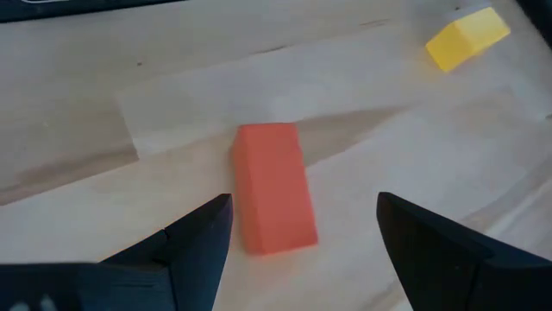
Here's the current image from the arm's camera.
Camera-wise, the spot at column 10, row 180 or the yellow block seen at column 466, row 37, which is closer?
the spot at column 10, row 180

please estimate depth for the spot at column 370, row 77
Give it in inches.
~8.4 in

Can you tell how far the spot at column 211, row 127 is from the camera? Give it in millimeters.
~162 mm

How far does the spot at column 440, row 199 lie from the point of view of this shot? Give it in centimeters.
~19.8 cm

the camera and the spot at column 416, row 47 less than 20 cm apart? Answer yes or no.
no

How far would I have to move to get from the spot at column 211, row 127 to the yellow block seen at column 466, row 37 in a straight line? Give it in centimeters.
~21.4 cm

